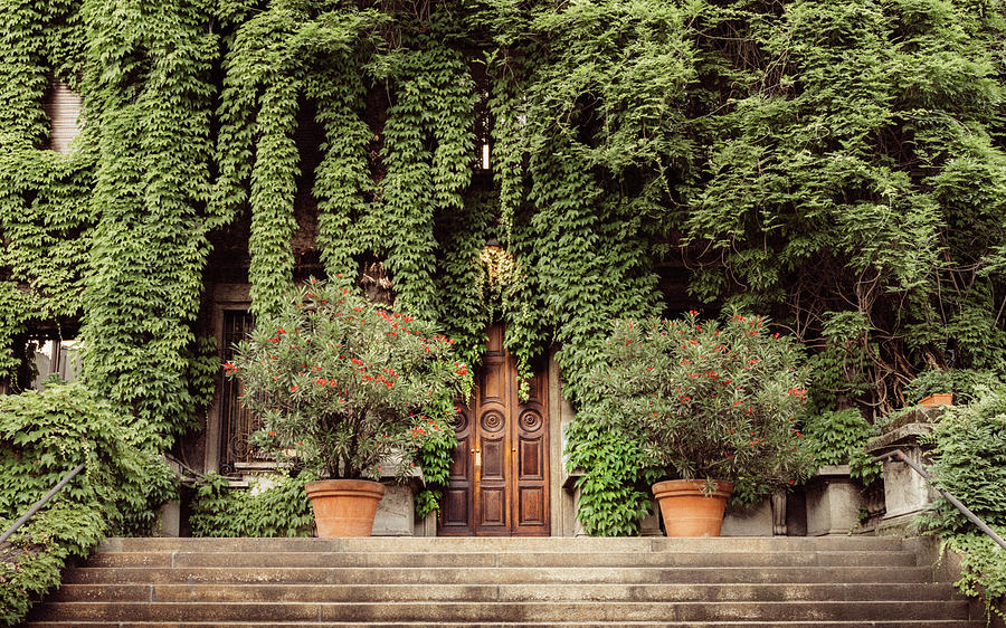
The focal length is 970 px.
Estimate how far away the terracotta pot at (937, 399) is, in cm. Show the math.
Endpoints: (918, 401), (953, 400)
Actual span ≈ 33.8 cm
Span in the image = √((953 − 918)² + (401 − 400)²) = 35 px
Distance from the camera = focal length × actual span / span in the image = 970 × 33.8 / 35 = 936.7 cm
